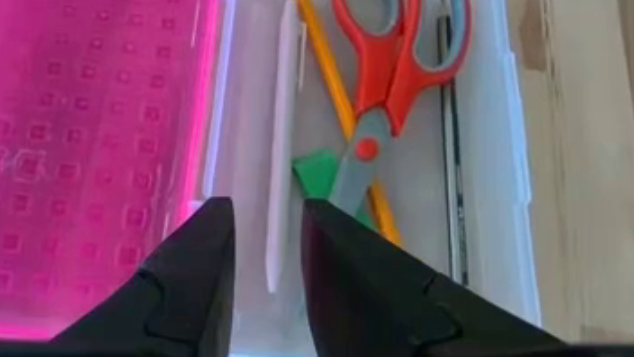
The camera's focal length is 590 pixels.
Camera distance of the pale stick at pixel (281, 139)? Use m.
0.276 m.
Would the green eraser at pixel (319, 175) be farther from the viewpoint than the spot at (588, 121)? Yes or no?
No
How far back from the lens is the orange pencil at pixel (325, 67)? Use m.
Approximately 0.289 m.
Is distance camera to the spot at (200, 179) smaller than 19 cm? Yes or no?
No
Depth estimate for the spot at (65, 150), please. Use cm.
It's 25.4 cm away.
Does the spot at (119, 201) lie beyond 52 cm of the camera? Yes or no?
No
